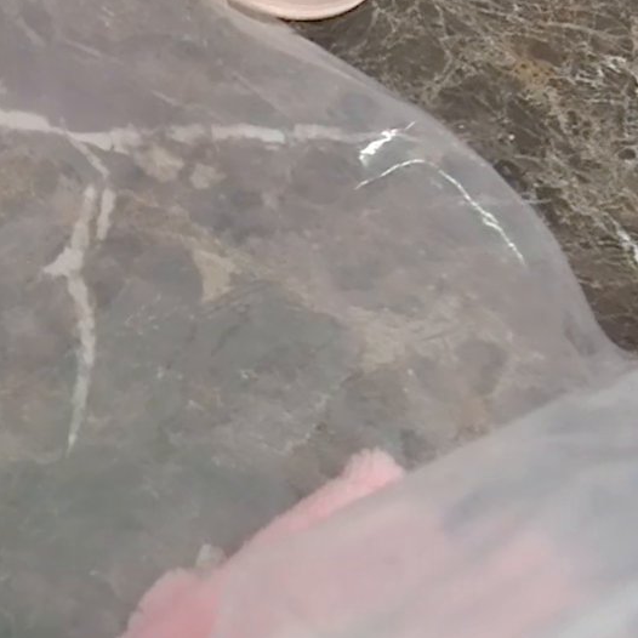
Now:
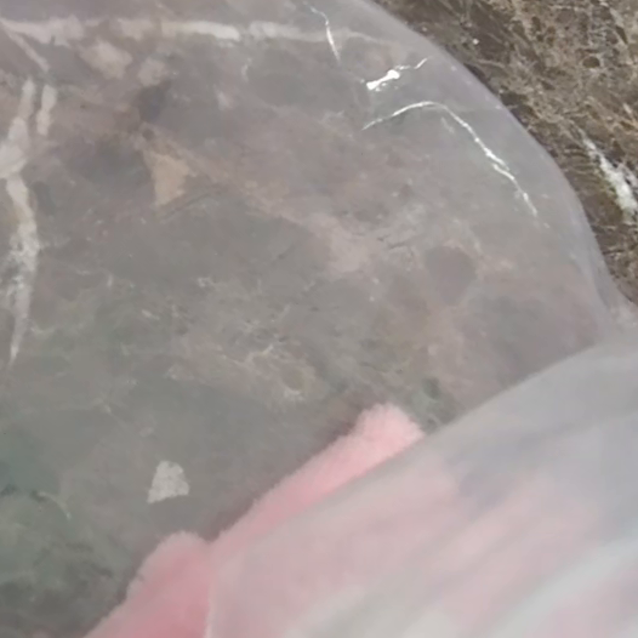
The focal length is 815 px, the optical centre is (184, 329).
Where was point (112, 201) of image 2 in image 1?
[163, 298]
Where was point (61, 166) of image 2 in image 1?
[117, 266]
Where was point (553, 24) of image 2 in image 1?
[589, 118]
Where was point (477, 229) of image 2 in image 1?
[509, 321]
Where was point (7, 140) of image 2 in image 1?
[70, 242]
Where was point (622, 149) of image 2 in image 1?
out of view
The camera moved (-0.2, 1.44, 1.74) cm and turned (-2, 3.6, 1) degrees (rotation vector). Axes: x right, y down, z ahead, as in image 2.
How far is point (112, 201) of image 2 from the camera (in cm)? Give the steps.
Same point in image 1: (163, 298)
Lens distortion: small, but non-square pixels can throw off triangulation
Depth by eye ≈ 20.2 cm
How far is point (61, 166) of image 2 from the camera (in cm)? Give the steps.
Same point in image 1: (117, 266)
Lens distortion: small, but non-square pixels can throw off triangulation
Depth by eye ≈ 20.1 cm
